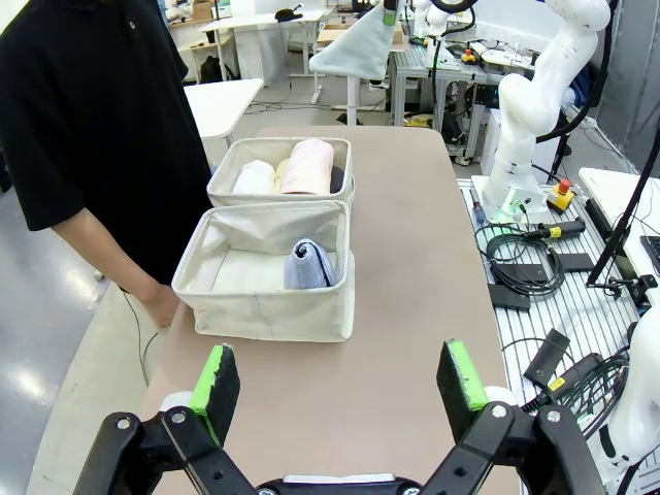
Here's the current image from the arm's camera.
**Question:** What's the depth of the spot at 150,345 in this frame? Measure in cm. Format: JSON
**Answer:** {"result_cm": 161.0}

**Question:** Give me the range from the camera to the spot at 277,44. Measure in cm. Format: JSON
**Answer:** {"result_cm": 379.9}

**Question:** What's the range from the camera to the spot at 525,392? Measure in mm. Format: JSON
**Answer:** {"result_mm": 662}

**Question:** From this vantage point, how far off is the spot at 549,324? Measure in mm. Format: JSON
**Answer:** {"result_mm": 769}

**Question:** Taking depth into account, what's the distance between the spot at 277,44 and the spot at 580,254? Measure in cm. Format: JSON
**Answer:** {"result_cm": 396.2}

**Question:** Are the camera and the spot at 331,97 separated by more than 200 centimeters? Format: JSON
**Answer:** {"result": true}

